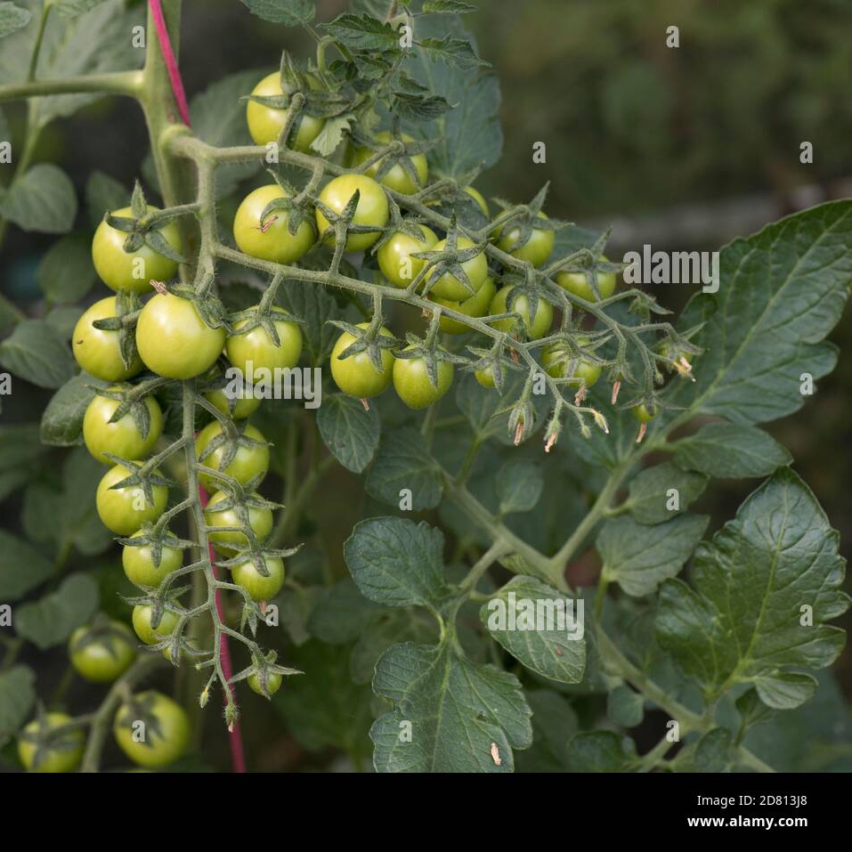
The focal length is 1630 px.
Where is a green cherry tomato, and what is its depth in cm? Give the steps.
Pixel: (176, 338)
Endpoints: (142, 308), (208, 367)
Span in the image = sqrt((208 - 142)^2 + (367 - 308)^2) = 89 px
Real span: about 2.4 cm
Distance = focal length * real span / span in the image = 1630 * 2.4 / 89 = 44.0 cm
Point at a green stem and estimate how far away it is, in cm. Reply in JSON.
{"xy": [68, 87], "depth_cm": 52.9}
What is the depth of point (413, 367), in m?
0.453
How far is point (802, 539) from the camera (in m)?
0.505
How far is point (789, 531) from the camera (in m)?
0.507
